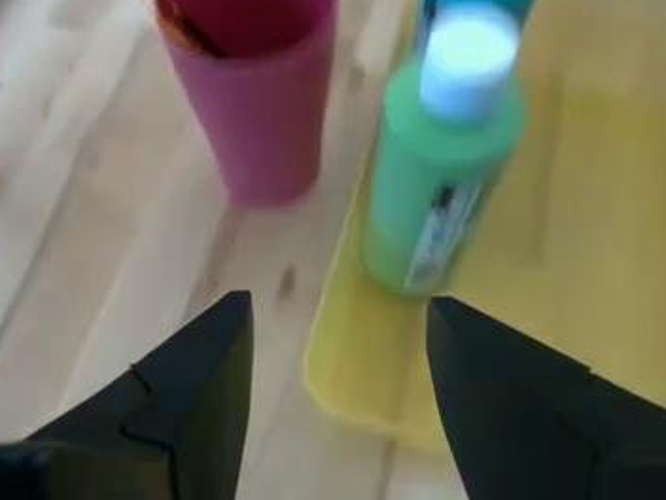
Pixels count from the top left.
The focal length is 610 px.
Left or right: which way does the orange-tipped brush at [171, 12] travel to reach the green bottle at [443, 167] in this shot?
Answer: right
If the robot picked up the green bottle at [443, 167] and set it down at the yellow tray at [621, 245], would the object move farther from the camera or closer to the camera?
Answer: farther
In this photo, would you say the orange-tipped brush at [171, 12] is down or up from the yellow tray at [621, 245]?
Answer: up
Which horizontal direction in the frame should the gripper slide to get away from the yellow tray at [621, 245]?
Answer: left
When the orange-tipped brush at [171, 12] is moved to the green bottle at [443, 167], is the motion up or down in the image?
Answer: down
